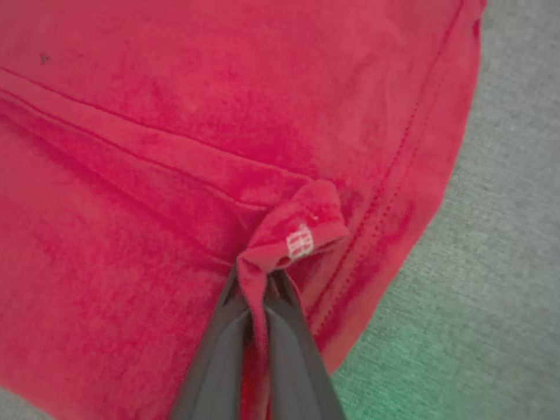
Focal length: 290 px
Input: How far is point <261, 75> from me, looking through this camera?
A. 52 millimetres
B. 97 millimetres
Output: B. 97 millimetres
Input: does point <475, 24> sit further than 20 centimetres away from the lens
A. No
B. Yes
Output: A. No
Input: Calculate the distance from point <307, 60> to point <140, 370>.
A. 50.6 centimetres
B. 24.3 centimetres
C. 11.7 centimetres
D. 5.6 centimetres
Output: C. 11.7 centimetres
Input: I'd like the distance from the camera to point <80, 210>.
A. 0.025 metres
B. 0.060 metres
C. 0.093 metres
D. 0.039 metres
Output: C. 0.093 metres
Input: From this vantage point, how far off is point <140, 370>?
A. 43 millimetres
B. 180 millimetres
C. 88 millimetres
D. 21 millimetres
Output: C. 88 millimetres
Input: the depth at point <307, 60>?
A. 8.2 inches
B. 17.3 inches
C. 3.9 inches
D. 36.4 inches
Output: C. 3.9 inches
